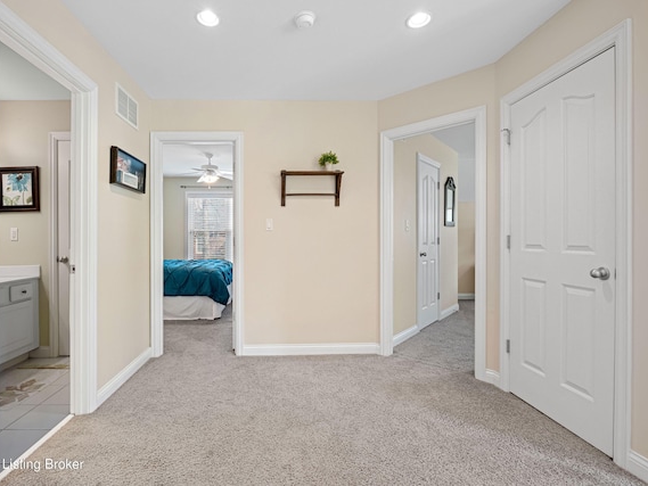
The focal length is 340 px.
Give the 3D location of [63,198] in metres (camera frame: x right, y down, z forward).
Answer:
(-2.39, -0.41, 3.10)

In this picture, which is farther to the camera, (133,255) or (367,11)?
(133,255)

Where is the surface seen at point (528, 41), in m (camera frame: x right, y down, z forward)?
(1.31, -1.29, 2.20)

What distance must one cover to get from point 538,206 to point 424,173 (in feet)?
6.87

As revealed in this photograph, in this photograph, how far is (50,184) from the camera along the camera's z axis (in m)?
3.07

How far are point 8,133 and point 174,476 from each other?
11.0ft

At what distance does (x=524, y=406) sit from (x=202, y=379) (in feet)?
7.44

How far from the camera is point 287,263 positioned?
3.20 metres

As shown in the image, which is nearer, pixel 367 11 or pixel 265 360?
pixel 367 11

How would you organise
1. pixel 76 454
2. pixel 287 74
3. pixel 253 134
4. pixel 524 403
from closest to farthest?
pixel 76 454 < pixel 524 403 < pixel 287 74 < pixel 253 134

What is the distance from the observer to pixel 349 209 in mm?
3213

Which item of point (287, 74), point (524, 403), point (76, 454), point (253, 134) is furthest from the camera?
point (253, 134)

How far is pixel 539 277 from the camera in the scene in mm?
2151

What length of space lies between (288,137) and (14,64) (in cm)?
205

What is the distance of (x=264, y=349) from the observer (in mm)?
3169

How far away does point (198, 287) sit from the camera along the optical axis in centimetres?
446

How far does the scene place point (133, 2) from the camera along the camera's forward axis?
1.85 meters

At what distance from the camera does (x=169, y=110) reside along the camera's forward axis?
3136mm

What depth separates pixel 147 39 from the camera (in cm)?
220

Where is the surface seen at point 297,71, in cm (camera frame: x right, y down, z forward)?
(-20, -133, 263)

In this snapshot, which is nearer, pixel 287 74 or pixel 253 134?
pixel 287 74

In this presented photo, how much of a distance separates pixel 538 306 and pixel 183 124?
125 inches

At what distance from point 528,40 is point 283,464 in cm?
286
